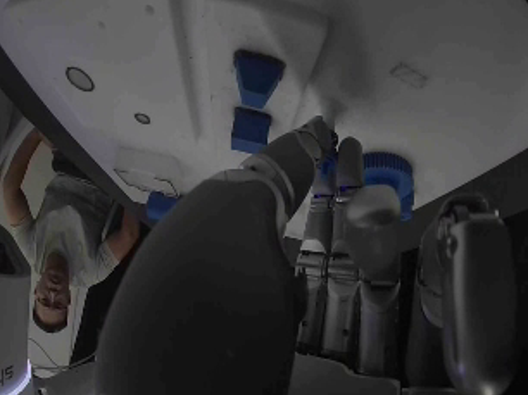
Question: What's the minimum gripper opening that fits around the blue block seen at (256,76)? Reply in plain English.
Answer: About 17 mm across.

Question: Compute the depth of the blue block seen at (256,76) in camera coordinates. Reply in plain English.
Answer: Somewhere near 94 mm.

